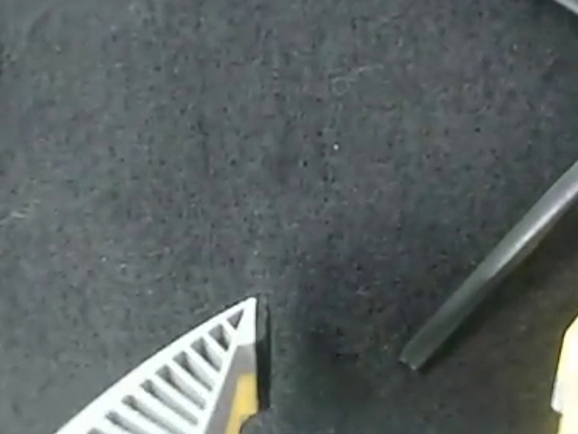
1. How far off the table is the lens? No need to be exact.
It's 5 inches up.
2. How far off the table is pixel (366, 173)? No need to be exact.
Its height is 0 inches.
